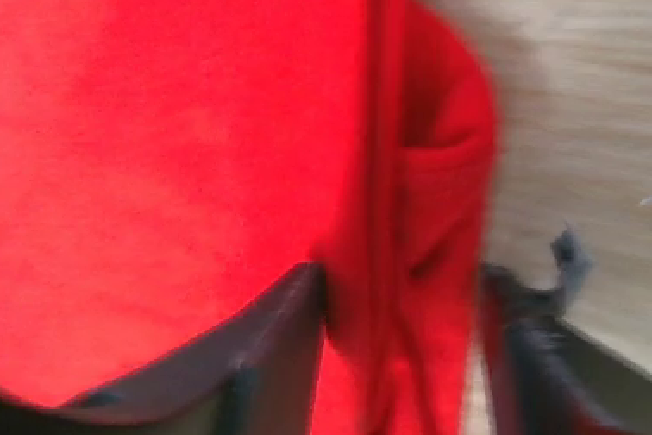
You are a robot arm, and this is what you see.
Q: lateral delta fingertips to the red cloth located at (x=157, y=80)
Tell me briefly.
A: About 5.6 centimetres left.
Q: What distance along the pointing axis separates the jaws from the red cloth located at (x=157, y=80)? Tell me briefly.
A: 4.0 centimetres more.
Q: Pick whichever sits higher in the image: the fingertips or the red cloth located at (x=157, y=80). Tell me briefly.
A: The red cloth located at (x=157, y=80) is higher in the image.
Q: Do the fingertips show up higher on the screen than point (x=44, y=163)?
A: No.
